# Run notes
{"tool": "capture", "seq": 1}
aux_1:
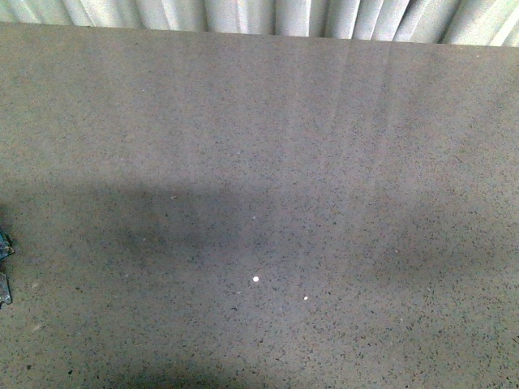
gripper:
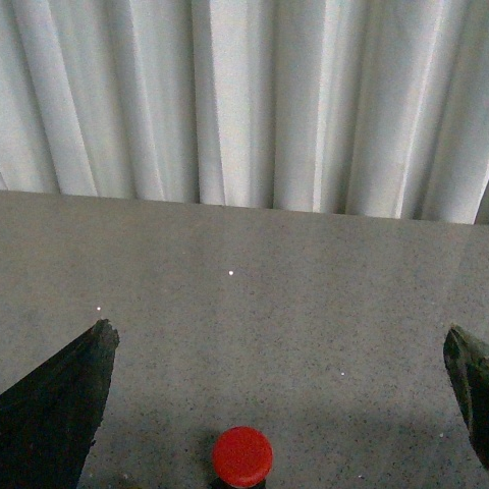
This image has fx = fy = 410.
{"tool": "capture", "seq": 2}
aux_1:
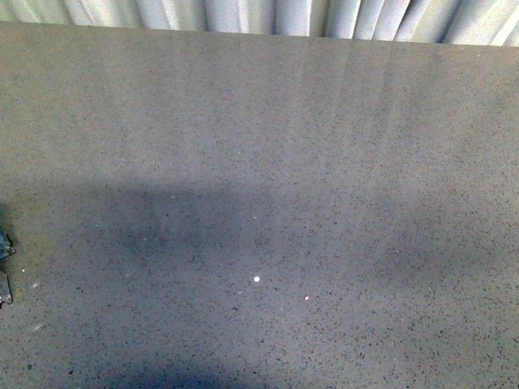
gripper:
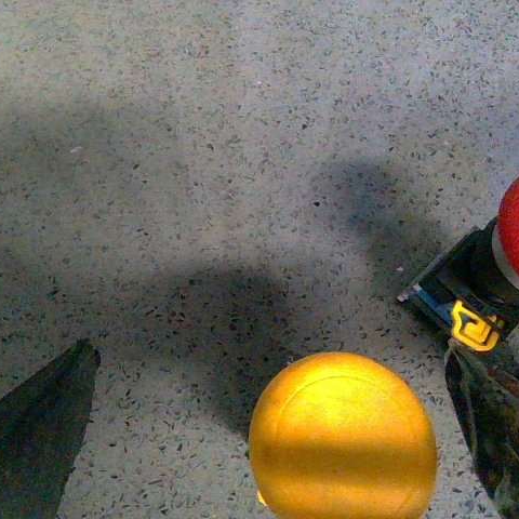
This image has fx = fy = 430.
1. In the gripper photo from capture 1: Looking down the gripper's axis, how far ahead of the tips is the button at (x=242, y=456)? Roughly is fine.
That'd be 0.07m.
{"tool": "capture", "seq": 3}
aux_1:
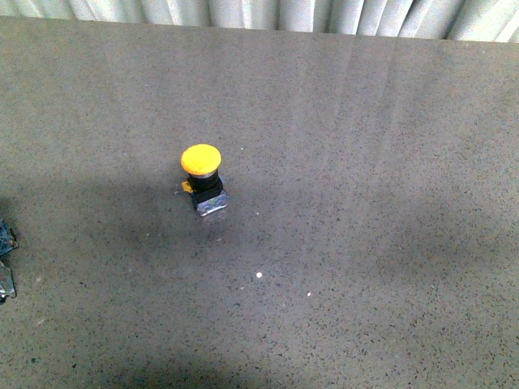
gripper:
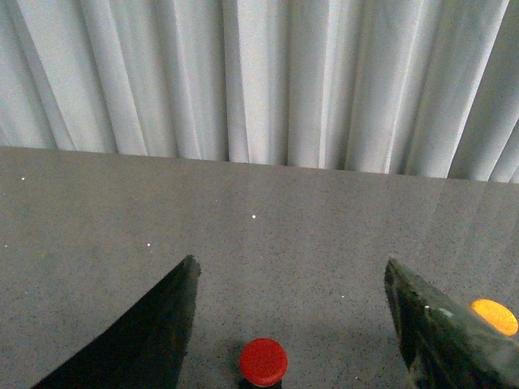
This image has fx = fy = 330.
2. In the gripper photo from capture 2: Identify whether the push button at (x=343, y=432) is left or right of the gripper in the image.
Looks like right.
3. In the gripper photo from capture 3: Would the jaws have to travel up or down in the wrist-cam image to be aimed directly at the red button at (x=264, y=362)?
In the picture, down.
